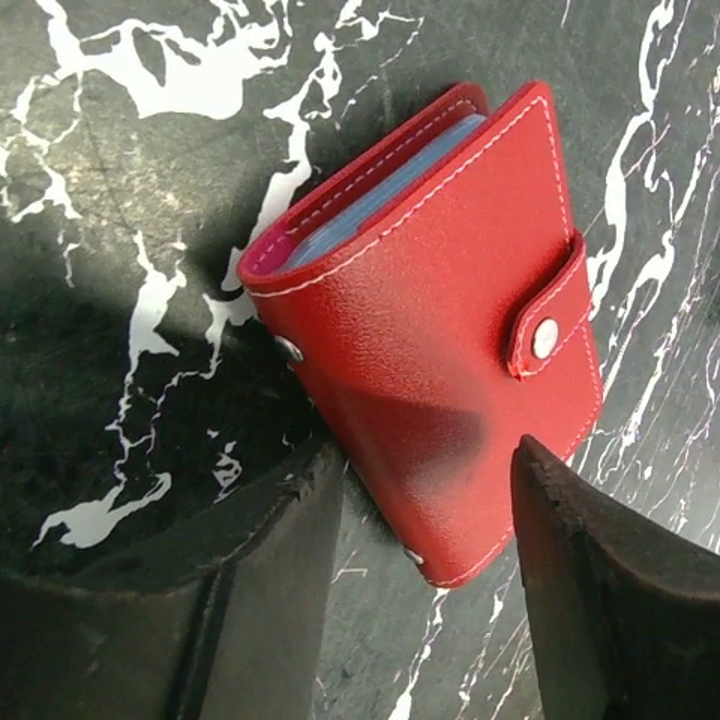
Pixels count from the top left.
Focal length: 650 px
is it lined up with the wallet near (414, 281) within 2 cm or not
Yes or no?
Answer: no
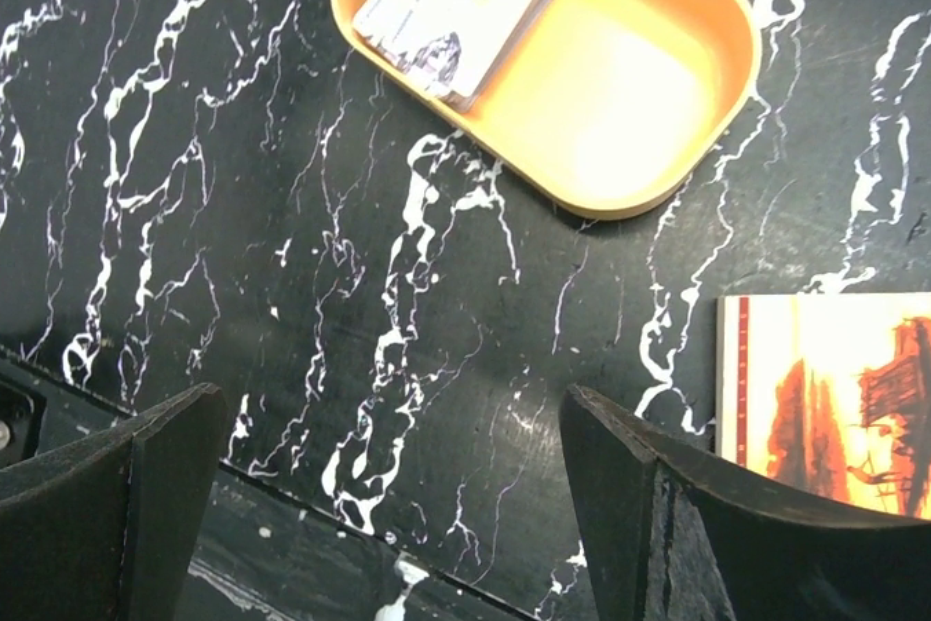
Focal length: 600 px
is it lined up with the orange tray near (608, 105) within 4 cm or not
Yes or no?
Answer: no
